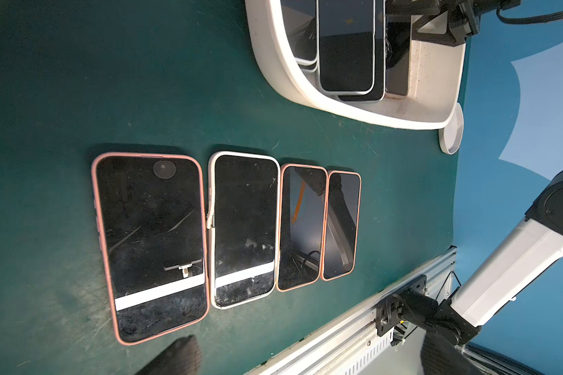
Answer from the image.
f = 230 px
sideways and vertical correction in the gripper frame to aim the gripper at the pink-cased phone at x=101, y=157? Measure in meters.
left by 0.153 meters / up by 0.040 meters
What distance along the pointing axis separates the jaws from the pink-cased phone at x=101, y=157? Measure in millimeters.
104 millimeters
